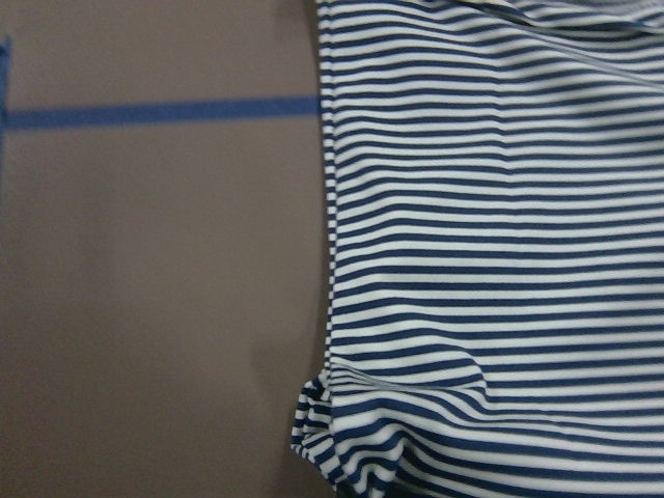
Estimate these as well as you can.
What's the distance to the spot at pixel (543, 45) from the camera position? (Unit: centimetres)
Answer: Its depth is about 23 cm.
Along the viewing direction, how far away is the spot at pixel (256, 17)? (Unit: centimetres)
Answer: Approximately 24 cm.
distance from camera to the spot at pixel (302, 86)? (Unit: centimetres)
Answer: That's 23 cm.
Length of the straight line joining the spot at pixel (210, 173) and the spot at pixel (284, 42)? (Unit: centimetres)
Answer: Approximately 8 cm.
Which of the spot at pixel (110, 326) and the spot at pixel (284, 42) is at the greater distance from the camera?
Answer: The spot at pixel (284, 42), I'd say.
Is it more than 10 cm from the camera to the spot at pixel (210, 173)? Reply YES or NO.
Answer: YES.
